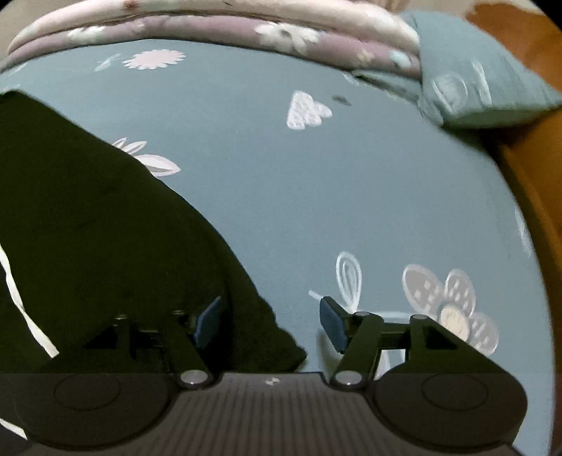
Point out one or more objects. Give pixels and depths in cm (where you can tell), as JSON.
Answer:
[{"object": "blue pillow", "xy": [474, 80]}, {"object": "folded pink quilt", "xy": [210, 28], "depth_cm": 51.8}]

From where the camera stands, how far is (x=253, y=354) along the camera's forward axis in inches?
5.60

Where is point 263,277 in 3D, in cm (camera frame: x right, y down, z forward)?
(-0.9, 2.8, 21.8)

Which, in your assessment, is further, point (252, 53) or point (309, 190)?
point (252, 53)

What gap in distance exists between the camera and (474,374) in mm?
49

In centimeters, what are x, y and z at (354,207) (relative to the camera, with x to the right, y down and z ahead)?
(9.0, -4.1, 28.3)

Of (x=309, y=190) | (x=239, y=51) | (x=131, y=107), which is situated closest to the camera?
(x=309, y=190)

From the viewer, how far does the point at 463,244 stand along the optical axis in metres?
0.290

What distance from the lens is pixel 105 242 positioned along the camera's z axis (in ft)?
0.607

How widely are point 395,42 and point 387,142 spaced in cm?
40.2

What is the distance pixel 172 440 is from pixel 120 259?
17.6 centimetres

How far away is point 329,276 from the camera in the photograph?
0.756ft

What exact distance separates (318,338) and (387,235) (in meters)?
0.142

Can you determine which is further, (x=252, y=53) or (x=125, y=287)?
(x=252, y=53)

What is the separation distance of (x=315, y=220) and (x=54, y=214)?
10.61 inches

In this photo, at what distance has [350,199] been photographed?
28.8 centimetres

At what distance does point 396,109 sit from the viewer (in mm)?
482

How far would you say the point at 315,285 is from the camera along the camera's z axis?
0.223 metres
